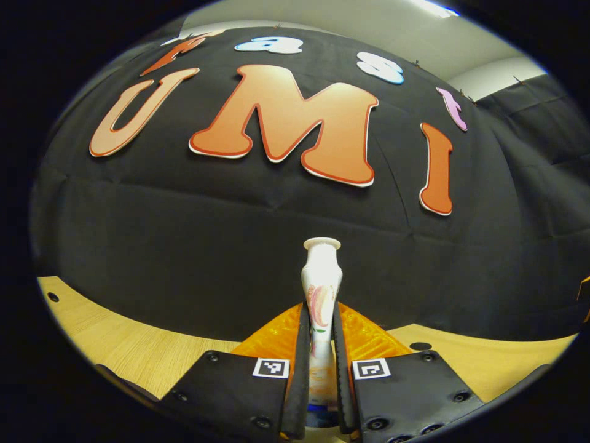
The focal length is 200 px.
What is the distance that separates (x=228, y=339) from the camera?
31.8cm

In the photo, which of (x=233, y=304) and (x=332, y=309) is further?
(x=233, y=304)

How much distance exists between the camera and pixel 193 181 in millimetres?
327

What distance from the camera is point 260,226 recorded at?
1.161ft

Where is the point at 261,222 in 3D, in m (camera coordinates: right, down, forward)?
(-0.061, 0.002, 0.355)

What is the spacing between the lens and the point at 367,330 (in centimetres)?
8.7

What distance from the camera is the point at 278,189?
1.198 feet

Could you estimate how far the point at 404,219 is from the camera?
17.41 inches

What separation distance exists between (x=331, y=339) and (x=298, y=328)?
0.021 m

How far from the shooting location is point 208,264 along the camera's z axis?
0.325 metres

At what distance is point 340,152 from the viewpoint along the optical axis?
1.311 ft

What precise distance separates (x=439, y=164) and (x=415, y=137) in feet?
0.414

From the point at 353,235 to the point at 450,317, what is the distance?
0.559 meters

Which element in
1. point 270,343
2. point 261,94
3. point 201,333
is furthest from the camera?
point 261,94

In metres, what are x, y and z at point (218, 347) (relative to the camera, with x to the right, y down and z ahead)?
(-0.162, 0.273, 0.289)

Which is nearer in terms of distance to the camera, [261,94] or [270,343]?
[270,343]

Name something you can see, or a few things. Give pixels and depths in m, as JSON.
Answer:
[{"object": "white toothpaste tube", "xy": [320, 289], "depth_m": 0.120}]

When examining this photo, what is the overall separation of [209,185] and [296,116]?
244mm
